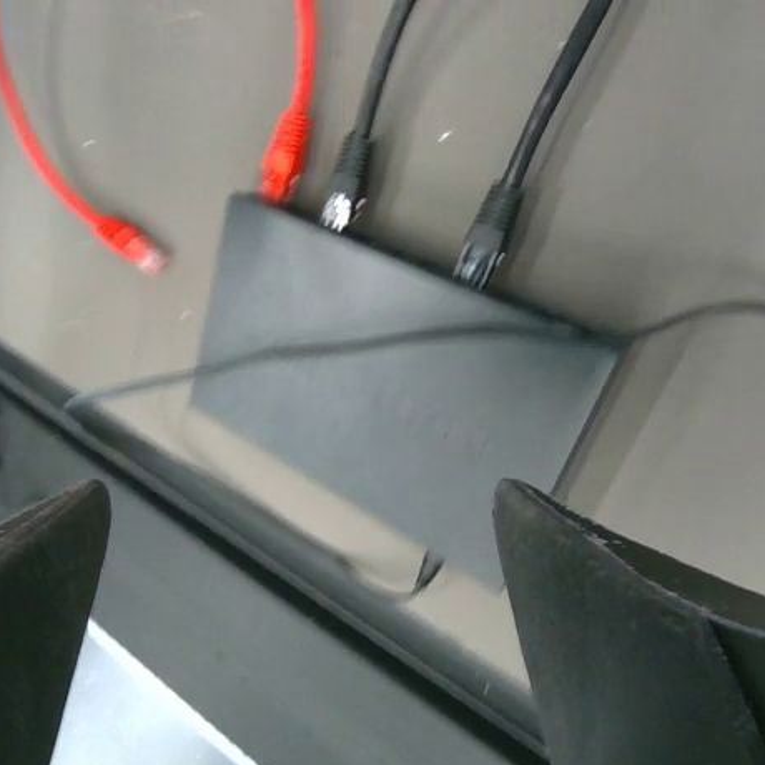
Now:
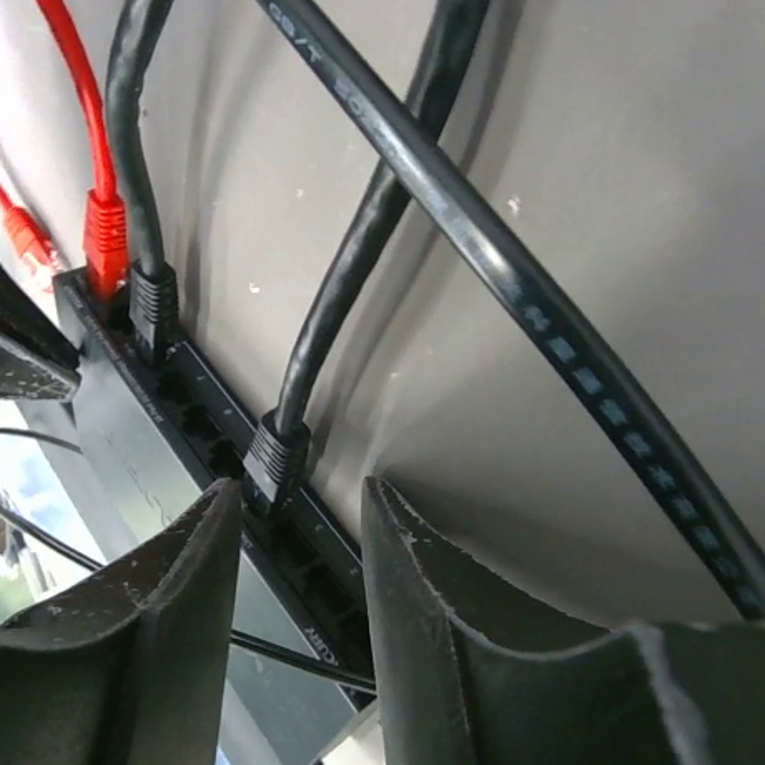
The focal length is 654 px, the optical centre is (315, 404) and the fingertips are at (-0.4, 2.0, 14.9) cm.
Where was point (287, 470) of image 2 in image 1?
[511, 221]
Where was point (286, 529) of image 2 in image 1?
[501, 295]
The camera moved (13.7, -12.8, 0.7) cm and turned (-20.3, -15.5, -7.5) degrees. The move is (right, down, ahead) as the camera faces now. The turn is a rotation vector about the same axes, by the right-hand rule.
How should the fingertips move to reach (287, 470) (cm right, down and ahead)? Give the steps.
Match in image 1: (511, 221)
Lens distortion: small
Corrected for the turn = (511, 221) rotated by (20.3, 15.5, 7.5) degrees = (845, -73)
Parallax in x = 845 - 287 = 558 px
Pixels from centre = 845 - 315 = 530 px
Depth = (focal length * move right - pixels from centre * move ahead) / parallax = (654 * 13.7 - 530 * 0.7) / 558 = (8959.8 - 371) / 558 = 8588.8 / 558 = 15.4 cm
Right of the camera = (x - centre x) * depth / focal length = (287 - 315) * 15.4 / 654 = -0.7 cm
Down from the camera = (y - centre y) * depth / focal length = (470 - 404) * 15.4 / 654 = 1.6 cm
From the fingertips = (right, down, depth) - fingertips = (-0.7, 1.6, 15.4) - (-0.4, 2.0, 14.9) = (-0.3, -0.4, 0.5) cm
Between the fingers? maybe
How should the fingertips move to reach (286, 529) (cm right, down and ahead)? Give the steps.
Match in image 1: (501, 295)
Lens distortion: small
Corrected for the turn = (501, 295) rotated by (20.3, 15.5, 7.5) degrees = (795, 41)
Parallax in x = 795 - 286 = 509 px
Pixels from centre = 795 - 315 = 480 px
Depth = (focal length * move right - pixels from centre * move ahead) / parallax = (654 * 13.7 - 480 * 0.7) / 509 = (8959.8 - 336) / 509 = 8623.8 / 509 = 16.9 cm
Right of the camera = (x - centre x) * depth / focal length = (286 - 315) * 16.9 / 654 = -0.7 cm
Down from the camera = (y - centre y) * depth / focal length = (529 - 404) * 16.9 / 654 = 3.2 cm
From the fingertips = (right, down, depth) - fingertips = (-0.7, 3.2, 16.9) - (-0.4, 2.0, 14.9) = (-0.3, 1.2, 2.0) cm
Between the fingers? no
